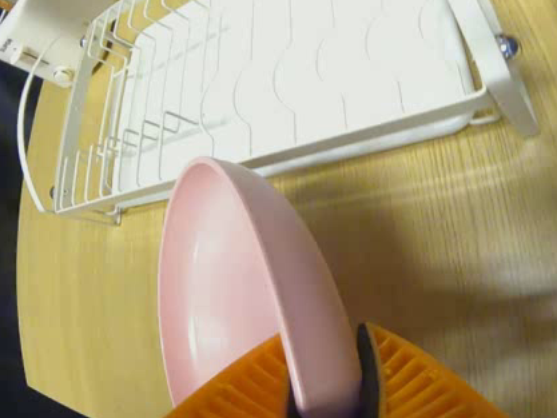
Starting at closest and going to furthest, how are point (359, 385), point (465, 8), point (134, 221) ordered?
point (359, 385)
point (465, 8)
point (134, 221)

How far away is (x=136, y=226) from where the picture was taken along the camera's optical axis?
42.0 cm

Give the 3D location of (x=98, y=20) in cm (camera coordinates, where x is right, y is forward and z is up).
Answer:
(-20.6, 41.2, 22.7)

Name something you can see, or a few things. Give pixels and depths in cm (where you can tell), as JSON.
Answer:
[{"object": "emptied dish rack", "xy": [291, 42], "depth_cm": 33.1}, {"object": "pink plate", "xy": [237, 282]}]

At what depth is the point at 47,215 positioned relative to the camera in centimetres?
55.5

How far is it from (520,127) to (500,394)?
17.5cm

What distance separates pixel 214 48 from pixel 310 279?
1.108 feet

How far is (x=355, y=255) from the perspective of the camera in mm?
276

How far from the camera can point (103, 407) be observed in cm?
44.0

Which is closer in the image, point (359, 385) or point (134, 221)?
point (359, 385)

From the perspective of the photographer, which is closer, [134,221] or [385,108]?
[385,108]

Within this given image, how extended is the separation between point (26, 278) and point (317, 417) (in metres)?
0.63

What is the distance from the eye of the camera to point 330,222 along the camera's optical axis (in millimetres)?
291

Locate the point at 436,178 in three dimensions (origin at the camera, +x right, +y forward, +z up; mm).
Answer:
(94, 251, 20)

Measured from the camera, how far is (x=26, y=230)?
60.4 centimetres

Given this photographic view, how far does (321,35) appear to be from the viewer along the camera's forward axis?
1.028ft

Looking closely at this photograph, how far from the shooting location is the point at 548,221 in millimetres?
208

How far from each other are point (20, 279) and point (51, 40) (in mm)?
412
